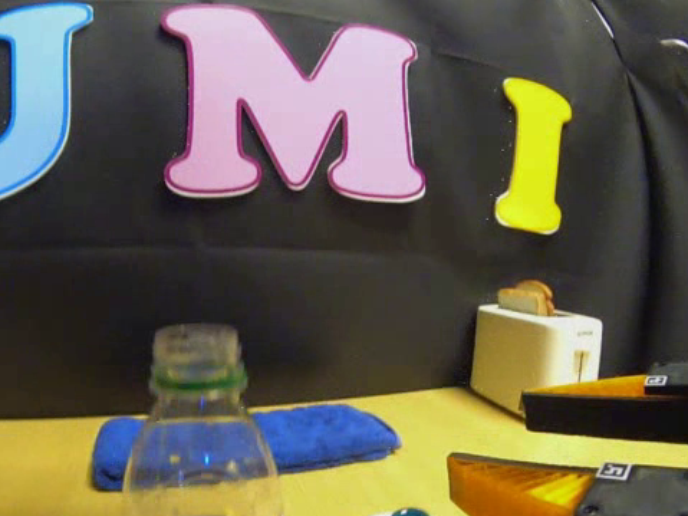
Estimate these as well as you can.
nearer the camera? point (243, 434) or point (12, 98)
point (243, 434)
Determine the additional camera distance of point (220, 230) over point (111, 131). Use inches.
3.0
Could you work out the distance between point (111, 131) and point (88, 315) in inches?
10.5
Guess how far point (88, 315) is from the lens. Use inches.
20.2
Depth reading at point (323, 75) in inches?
23.5
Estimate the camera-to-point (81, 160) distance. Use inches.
18.9
